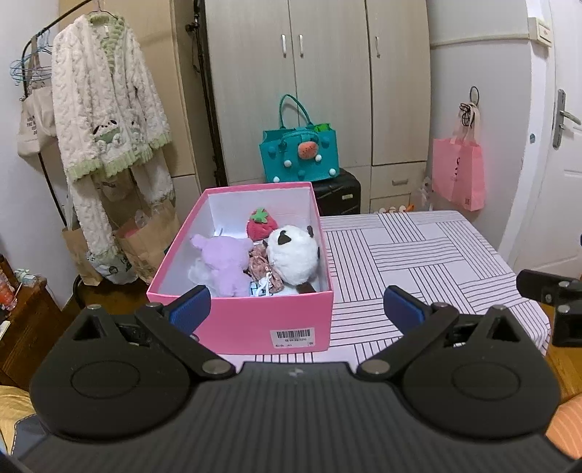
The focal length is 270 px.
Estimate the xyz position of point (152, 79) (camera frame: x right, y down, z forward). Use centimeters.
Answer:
(-59.0, -60.4, 90.4)

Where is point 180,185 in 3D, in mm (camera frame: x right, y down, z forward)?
(-569, -194, 1277)

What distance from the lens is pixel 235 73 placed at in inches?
37.82

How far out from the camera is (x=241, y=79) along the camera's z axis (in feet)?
3.206

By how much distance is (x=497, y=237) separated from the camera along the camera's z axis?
0.828 m

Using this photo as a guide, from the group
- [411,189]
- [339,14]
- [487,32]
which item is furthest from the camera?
[411,189]

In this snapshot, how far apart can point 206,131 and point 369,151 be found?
821 millimetres

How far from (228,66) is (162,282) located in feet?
3.169

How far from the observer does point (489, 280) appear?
14.58 inches

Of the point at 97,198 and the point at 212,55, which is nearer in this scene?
the point at 97,198

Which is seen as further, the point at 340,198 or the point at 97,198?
the point at 340,198

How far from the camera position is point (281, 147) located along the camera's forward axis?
96.7 centimetres

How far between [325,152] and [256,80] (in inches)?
16.31

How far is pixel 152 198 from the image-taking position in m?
1.153

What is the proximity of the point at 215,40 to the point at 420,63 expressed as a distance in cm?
93.4

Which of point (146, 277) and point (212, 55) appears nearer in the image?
point (212, 55)

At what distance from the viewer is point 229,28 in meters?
0.860

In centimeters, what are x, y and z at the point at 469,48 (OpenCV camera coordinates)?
(72.2, -72.2, 75.9)

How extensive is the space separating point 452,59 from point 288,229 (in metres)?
1.170

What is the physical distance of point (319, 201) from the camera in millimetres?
1060

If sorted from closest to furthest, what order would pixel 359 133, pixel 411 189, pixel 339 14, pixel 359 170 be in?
pixel 339 14 < pixel 359 133 < pixel 359 170 < pixel 411 189

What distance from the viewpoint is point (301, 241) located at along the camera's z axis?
1.198 feet

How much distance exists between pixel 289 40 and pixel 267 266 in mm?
975
